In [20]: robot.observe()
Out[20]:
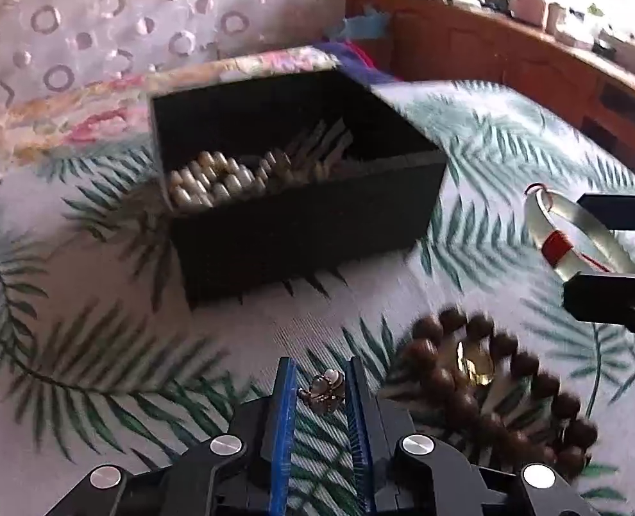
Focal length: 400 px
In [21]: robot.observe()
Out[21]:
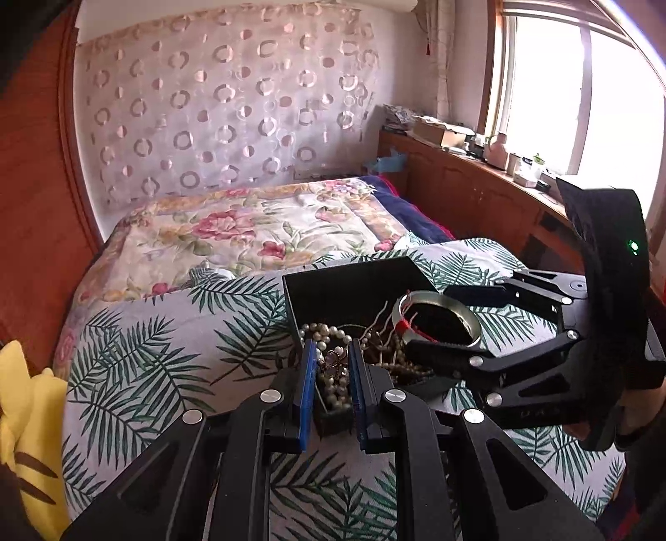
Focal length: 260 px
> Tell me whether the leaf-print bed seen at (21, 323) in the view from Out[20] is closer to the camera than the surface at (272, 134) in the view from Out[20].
Yes.
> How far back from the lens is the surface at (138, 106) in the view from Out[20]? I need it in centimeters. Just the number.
100.3
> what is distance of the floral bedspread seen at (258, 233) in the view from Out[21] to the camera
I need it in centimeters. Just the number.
90.9
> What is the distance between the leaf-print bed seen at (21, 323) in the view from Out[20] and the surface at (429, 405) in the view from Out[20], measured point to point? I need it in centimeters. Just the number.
20.0
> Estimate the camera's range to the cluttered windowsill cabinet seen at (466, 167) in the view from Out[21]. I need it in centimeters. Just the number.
126.9
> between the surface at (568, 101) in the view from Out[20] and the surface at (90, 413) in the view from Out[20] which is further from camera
surface at (568, 101) in the view from Out[20]
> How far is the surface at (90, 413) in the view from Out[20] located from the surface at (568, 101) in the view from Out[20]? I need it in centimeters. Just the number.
144.5
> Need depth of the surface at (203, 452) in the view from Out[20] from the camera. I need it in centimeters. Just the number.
7.2
